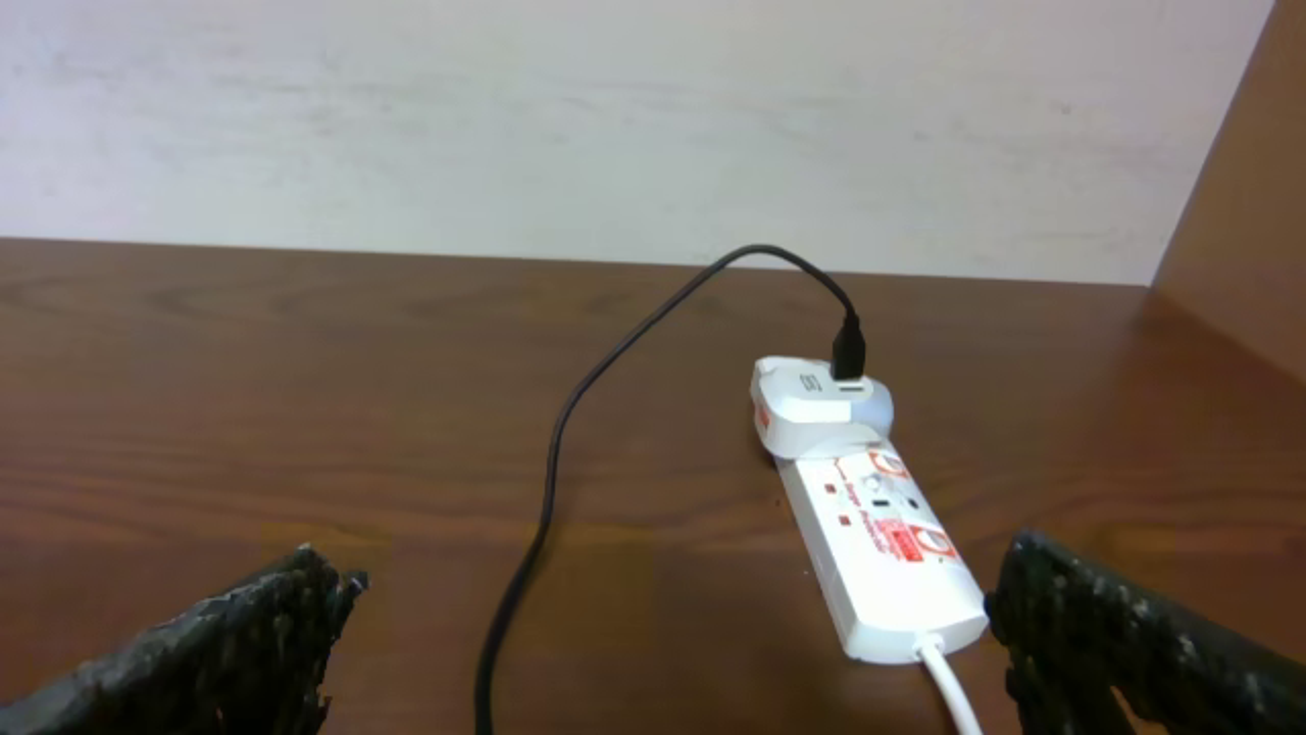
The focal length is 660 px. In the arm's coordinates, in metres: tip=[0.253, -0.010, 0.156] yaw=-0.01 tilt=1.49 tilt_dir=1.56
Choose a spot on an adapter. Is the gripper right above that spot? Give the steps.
Adapter: at (805, 399)
Where the gripper would land: below the picture
Gap right in the picture ≈ 0.088 m
Gap up in the picture ≈ 0.231 m
Picture right, in the arm's axes = (cos(yaw), sin(yaw)) = (cos(-0.01), sin(-0.01)) = (1.000, -0.010)
Picture up, in the arm's axes = (-sin(yaw), cos(yaw)) = (0.010, 1.000)
Move = gap right × picture right + gap up × picture up = 0.088 × (1.000, -0.010) + 0.231 × (0.010, 1.000) = (0.090, 0.230) m
New position = tip + move = (0.253, -0.010) + (0.090, 0.230) = (0.343, 0.220) m
Length of the move = √(0.090² + 0.230²) = 0.247 m
Lined up (within 0.02 m)? 0.247 ≥ 0.02, so no
